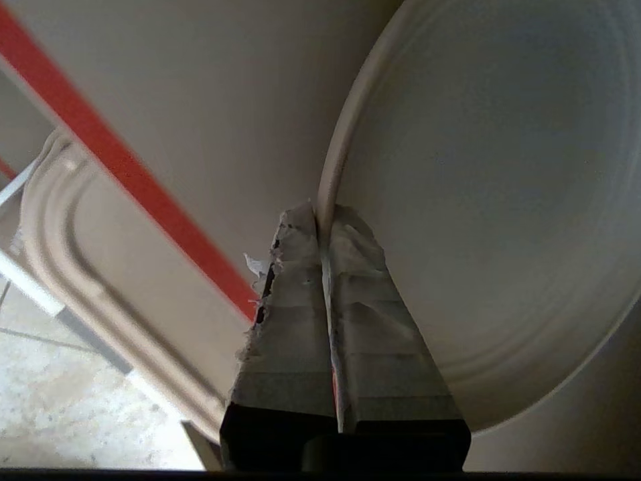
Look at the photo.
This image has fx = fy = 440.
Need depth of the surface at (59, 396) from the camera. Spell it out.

Fifty-eight centimetres

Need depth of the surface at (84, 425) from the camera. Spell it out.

Sixty-one centimetres

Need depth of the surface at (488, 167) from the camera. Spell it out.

Twenty-one centimetres

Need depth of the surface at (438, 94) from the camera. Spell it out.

Nineteen centimetres

